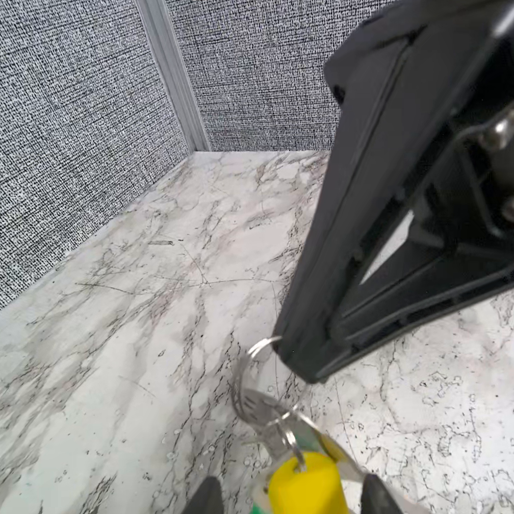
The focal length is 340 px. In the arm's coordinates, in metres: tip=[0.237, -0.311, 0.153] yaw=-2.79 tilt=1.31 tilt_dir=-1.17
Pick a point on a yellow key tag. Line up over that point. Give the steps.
Yellow key tag: pixel (309, 504)
Where the gripper would land: (285, 496)
Error right in the picture ~ 0.007 m
Error up in the picture ~ -0.001 m
Picture right, in the arm's axes = (cos(yaw), sin(yaw)) = (cos(-2.79), sin(-2.79)) = (-0.939, -0.344)
Picture up, in the arm's axes = (-sin(yaw), cos(yaw)) = (0.344, -0.939)
Move = error right * picture right + error up * picture up = 0.007 * (-0.939, -0.344) + (-0.001) * (0.344, -0.939) = (-0.007, -0.001) m
Target = tip + move = (0.237, -0.311) + (-0.007, -0.001) = (0.230, -0.312) m
Distance to move = sqrt((-0.007)**2 + (-0.001)**2) = 0.007 m
Already lined up (within 0.02 m)? 0.007 < 0.02, so yes
